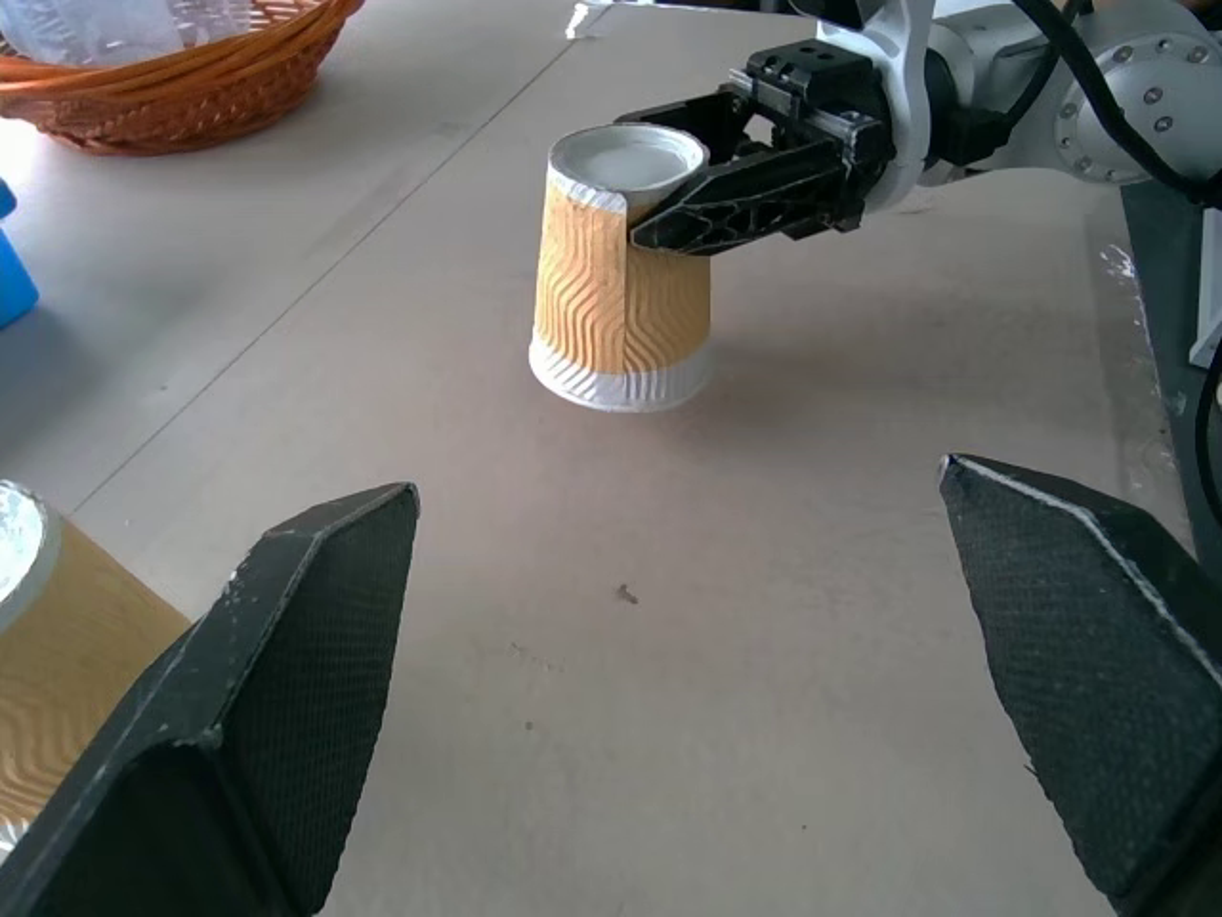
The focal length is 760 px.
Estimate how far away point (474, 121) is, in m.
0.495
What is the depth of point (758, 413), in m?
0.307
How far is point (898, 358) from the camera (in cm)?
32.8
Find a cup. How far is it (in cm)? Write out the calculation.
Location: (621, 310)
Edge pixels: (620, 125), (620, 409)
Size in pixels = 409 - 125 = 284 px
Actual size ~ 10.5 cm
Depth = focal length * actual size / size in pixels = 760 * 10.5 / 284 = 28.1 cm
